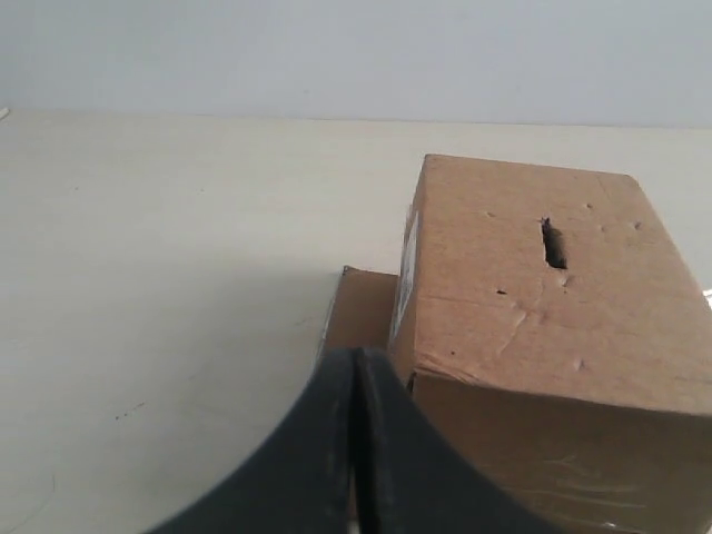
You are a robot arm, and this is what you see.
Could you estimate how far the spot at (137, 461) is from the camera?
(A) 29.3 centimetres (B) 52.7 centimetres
A

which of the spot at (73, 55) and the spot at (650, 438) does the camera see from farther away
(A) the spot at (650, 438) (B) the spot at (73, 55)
B

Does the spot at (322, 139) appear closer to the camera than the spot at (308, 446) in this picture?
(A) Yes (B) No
B

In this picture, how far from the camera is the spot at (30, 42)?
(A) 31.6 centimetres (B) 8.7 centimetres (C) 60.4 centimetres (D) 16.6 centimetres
C

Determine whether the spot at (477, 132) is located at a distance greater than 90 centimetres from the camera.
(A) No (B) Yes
A

